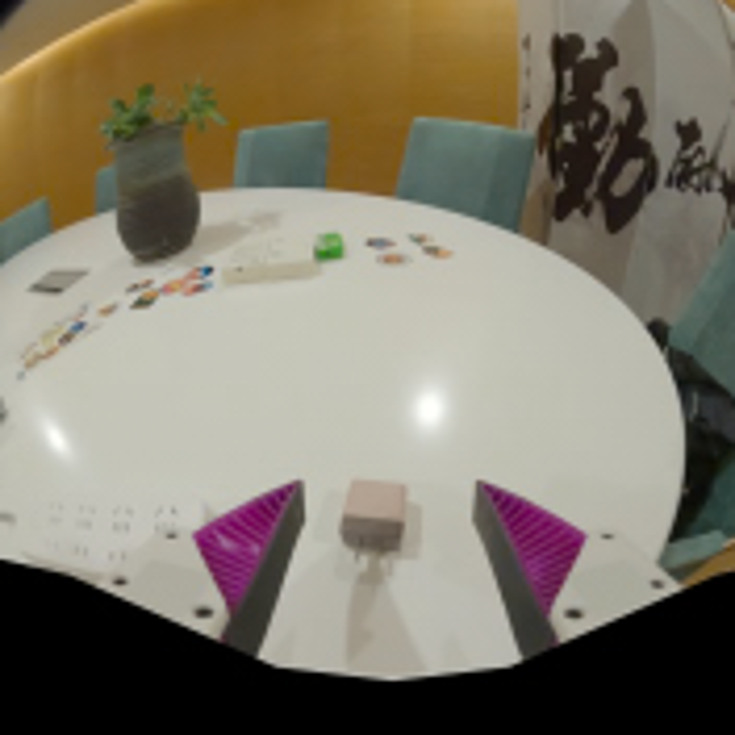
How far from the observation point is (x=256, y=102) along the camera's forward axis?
86.41 inches

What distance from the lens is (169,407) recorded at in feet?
1.108

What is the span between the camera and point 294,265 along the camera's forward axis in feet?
1.739

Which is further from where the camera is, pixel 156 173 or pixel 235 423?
pixel 156 173

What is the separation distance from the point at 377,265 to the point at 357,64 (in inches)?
90.52

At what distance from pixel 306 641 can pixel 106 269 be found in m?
0.853

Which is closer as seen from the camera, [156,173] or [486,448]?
[486,448]

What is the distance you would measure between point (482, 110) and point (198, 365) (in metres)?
2.292

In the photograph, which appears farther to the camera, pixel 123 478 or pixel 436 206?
pixel 436 206

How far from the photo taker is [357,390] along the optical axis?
0.353 meters

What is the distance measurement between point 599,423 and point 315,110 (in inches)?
108.81

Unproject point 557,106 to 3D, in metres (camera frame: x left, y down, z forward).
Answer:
(-0.616, -0.863, 0.850)

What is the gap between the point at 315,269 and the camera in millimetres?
544

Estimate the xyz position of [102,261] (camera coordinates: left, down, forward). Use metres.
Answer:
(0.689, -0.259, 0.718)

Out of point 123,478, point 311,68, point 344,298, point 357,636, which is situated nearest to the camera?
point 357,636

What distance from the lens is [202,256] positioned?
64.6 cm

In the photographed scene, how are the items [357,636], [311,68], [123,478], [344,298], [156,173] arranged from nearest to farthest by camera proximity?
[357,636], [123,478], [344,298], [156,173], [311,68]

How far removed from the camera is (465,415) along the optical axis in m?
0.322

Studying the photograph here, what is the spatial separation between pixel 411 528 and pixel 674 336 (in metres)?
0.744

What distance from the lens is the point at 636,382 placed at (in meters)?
0.338

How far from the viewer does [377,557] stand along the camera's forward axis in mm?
226

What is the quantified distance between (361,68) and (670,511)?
274.6 cm

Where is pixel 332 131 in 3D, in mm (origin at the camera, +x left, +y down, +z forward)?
(288, -1705, 2252)
